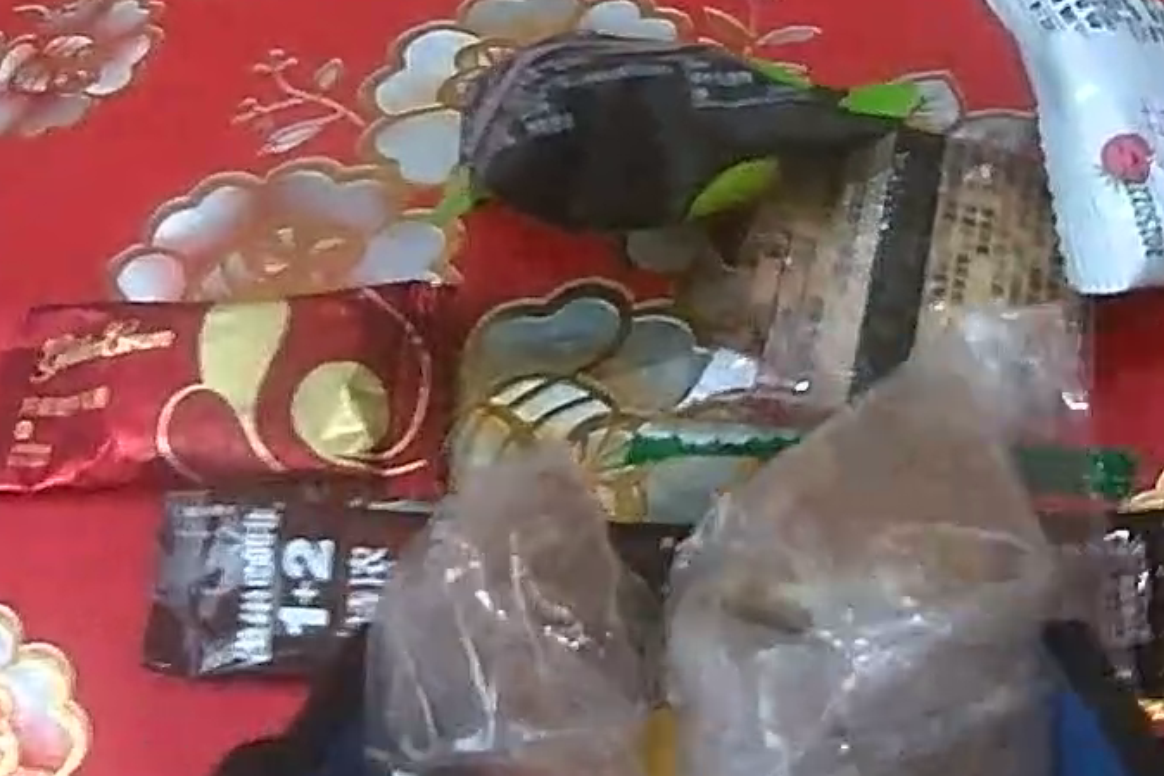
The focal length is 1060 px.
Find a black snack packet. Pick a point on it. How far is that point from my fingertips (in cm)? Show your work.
Where the fingertips would meet: pixel (712, 637), depth ≈ 13.1 cm
Black snack packet: pixel (601, 135), depth ≈ 12.7 cm
Ahead = object depth − fingertip depth = 12.7 − 13.1 = -0.4 cm
Right of the fingertips ≈ -1.3 cm
Down from the fingertips ≈ -6.2 cm
Total distance = √(ahead² + right² + down²) = √((-0.4)² + (-1.3)² + (-6.2)²) = 6.3 cm
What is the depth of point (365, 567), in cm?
13.2
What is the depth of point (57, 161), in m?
0.18
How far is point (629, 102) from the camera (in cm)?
12.7
